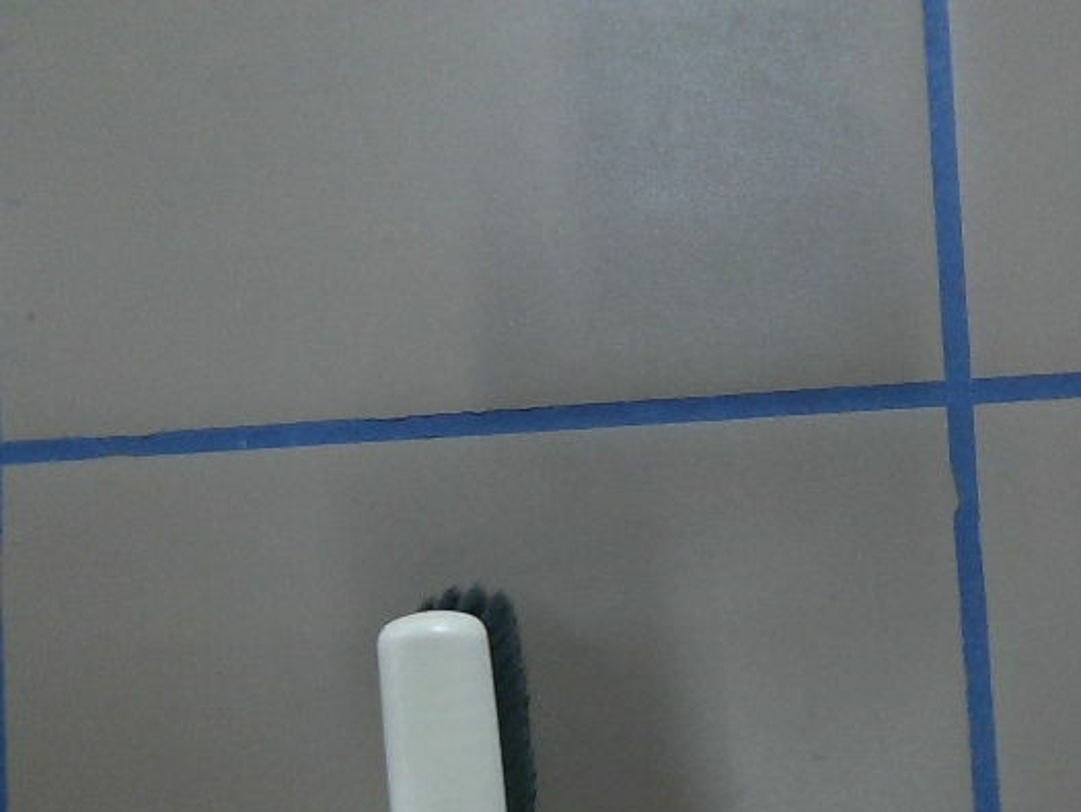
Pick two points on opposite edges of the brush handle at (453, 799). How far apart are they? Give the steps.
True size ≈ 3.9 cm
Endpoints: (392, 805), (504, 795)
Apparent size = sqrt((504 - 392)^2 + (805 - 795)^2) = 112 px
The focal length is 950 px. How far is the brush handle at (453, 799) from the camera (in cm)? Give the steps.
Distance = focal length * true size / apparent size = 950 * 3.9 / 112 = 33.1 cm
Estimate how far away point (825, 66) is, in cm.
37.8
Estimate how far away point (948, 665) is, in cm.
36.6
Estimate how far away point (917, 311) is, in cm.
37.2
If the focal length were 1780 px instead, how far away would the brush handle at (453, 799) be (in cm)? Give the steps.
Distance = focal length * true size / apparent size = 1780 * 3.9 / 112 = 62.0 cm
